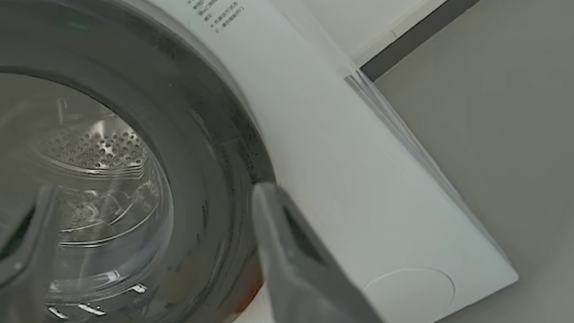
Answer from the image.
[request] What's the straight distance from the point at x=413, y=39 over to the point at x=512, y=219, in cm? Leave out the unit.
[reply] 48.3
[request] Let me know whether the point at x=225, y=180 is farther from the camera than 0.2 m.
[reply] Yes.
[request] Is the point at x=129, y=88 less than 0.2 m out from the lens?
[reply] No.
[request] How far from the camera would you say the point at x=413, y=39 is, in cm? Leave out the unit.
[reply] 107.9
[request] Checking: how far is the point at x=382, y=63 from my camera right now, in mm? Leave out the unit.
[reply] 1100
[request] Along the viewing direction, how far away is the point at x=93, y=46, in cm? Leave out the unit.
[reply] 34.7
